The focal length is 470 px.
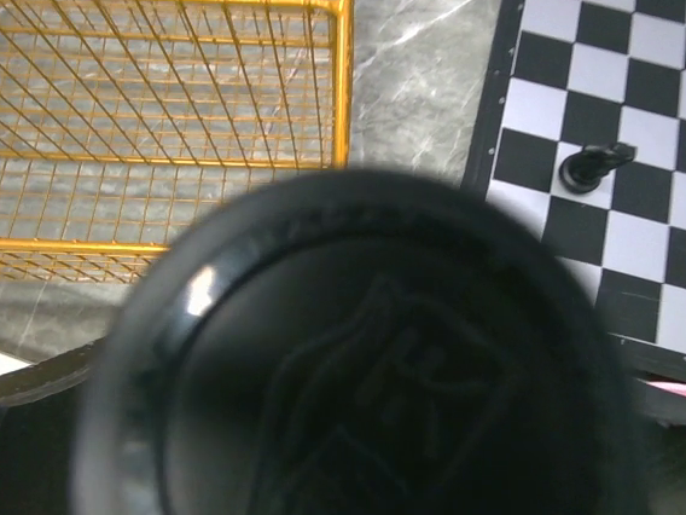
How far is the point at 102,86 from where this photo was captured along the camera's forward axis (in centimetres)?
30.7

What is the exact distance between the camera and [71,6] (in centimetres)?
32.1

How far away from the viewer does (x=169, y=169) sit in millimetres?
294

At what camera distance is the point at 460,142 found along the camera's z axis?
300 millimetres

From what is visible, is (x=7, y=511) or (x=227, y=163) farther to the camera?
(x=227, y=163)

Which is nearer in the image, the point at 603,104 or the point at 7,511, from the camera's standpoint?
the point at 7,511

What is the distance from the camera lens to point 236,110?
0.304 m

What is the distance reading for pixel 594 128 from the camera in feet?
0.925

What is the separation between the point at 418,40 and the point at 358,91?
0.190 ft

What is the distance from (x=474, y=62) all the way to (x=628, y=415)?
0.300 m

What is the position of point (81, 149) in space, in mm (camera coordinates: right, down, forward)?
(-164, -68, 297)

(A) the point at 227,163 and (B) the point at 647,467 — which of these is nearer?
(B) the point at 647,467

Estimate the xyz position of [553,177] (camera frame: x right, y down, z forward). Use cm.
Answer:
(12.4, -4.7, 27.4)

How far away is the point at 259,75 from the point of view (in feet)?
1.016

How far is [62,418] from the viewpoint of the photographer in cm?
7.6

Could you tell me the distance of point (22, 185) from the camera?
0.291 metres

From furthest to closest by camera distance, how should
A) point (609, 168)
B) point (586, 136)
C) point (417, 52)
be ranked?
point (417, 52)
point (586, 136)
point (609, 168)

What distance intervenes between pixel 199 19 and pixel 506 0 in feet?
0.676

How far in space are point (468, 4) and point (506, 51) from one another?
5.8 centimetres

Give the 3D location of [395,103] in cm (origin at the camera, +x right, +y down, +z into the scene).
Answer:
(3.4, -10.1, 30.7)

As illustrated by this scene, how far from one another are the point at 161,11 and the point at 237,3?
218mm

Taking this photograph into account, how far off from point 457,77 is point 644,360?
0.205 m

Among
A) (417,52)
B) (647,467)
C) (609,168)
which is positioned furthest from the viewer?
(417,52)
